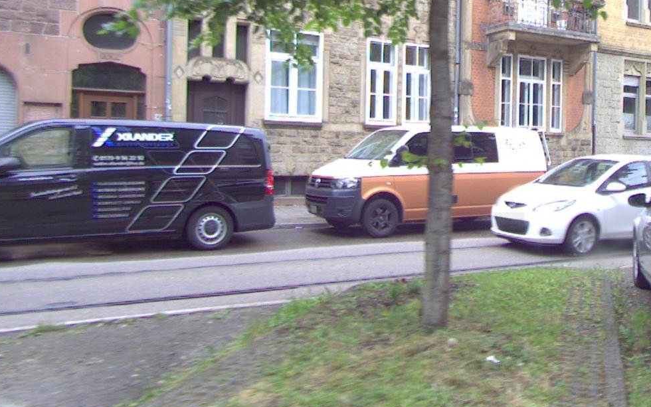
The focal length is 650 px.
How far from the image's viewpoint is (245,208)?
10.2m

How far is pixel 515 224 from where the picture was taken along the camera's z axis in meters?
10.2

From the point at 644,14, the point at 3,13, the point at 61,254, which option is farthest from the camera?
the point at 644,14

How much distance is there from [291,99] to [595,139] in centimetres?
963

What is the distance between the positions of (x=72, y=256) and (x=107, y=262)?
2.77 ft

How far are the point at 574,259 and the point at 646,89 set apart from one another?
15.3 meters

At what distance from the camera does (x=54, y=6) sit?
1333 centimetres

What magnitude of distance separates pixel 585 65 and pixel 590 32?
144 centimetres

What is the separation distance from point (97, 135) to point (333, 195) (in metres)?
3.68

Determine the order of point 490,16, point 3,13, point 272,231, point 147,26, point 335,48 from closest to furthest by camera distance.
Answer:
point 272,231 → point 3,13 → point 147,26 → point 335,48 → point 490,16

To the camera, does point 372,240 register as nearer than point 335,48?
Yes

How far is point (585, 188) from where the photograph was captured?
939cm

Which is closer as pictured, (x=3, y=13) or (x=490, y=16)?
(x=3, y=13)

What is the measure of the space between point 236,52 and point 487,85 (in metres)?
6.68

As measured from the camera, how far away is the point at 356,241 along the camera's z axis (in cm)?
1005

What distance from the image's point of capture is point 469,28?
16592 millimetres

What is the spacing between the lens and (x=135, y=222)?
31.4ft

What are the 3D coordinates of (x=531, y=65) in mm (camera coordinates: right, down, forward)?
(6698, -4313, 20423)

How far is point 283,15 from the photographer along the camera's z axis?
5744mm

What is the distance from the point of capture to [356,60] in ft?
51.5

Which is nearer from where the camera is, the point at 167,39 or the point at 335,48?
the point at 167,39

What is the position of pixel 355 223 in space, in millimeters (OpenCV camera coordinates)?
(582, 350, 12428)

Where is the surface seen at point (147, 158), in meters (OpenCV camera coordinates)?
(-2.42, -0.62, 9.64)
